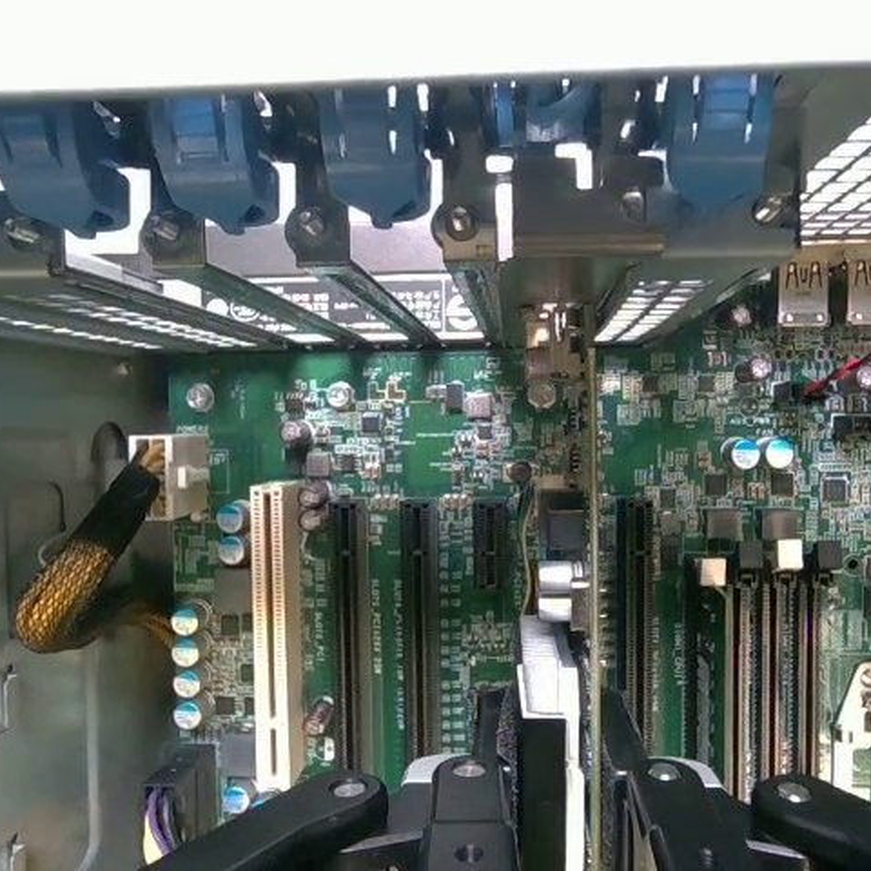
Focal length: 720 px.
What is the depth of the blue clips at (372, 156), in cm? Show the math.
True size ≈ 1.2 cm
Endpoints: (323, 163), (421, 150)
Apparent size = √((421 − 323)² + (163 − 150)²) = 99 px
Depth = focal length × true size ÷ apparent size = 720 × 1.2 ÷ 99 = 8.7 cm
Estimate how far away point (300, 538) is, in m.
0.21
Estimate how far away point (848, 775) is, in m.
0.20
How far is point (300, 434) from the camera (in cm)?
20.6
